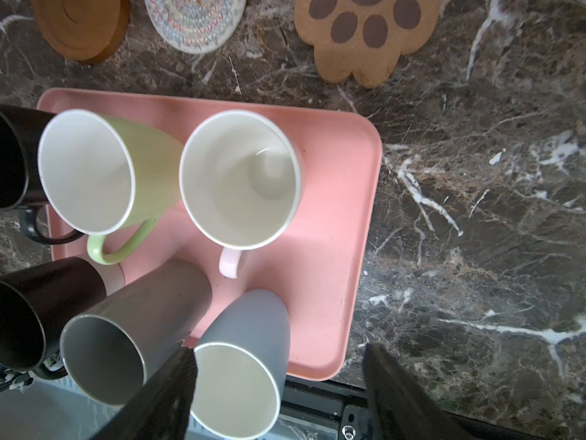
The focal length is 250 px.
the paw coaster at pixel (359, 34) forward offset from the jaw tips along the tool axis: 19 centimetres
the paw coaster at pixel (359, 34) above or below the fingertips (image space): above
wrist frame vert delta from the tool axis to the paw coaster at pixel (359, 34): up by 13 centimetres
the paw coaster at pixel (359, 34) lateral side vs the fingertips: right
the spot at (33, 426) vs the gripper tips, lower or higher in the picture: lower
